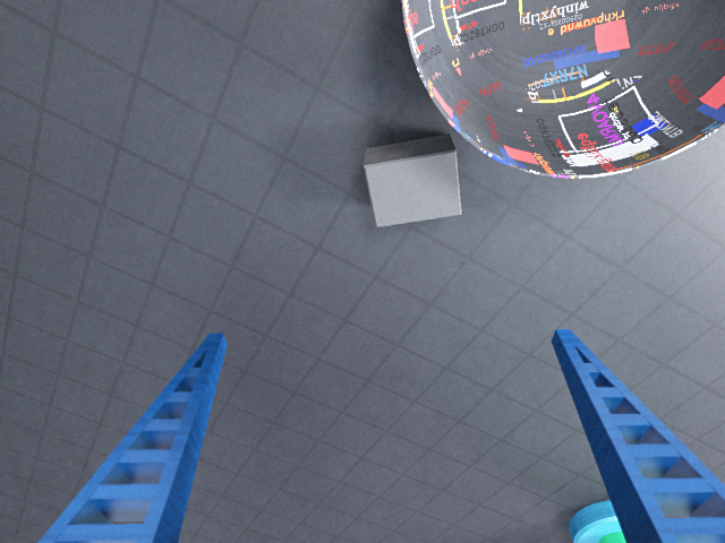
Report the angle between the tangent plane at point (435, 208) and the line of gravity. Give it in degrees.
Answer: 90°
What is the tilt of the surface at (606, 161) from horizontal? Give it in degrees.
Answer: 87°
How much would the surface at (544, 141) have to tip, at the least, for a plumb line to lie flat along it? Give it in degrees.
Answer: 19°
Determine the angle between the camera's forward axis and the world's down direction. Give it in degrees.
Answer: 32°
